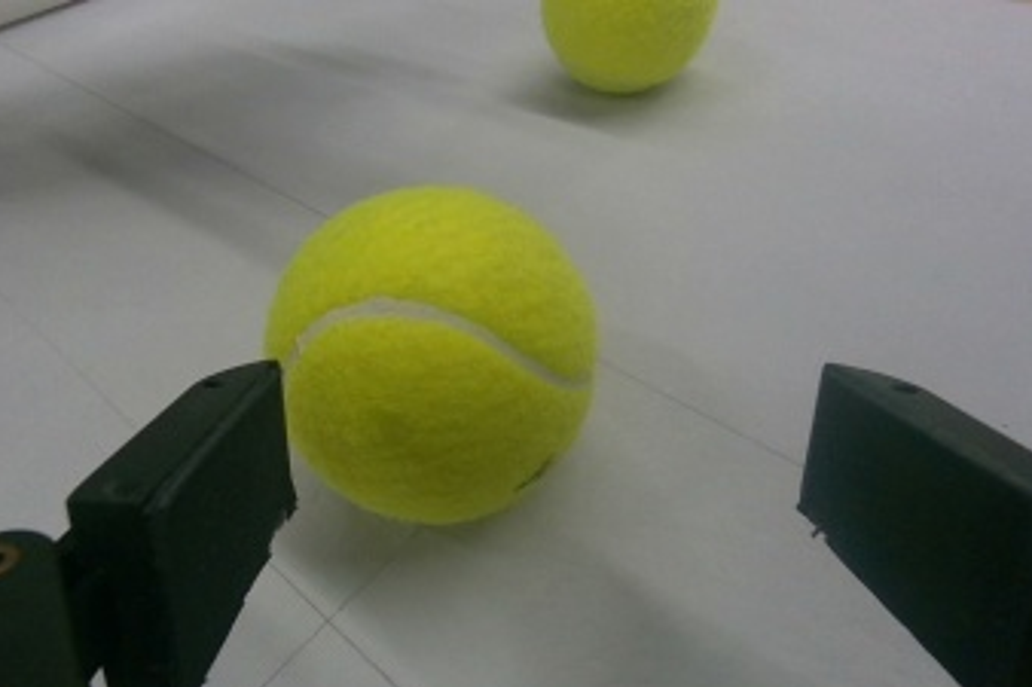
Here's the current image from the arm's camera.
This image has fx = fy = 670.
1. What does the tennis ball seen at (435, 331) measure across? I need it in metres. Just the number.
0.061
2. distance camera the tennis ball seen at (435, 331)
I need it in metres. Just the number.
0.111
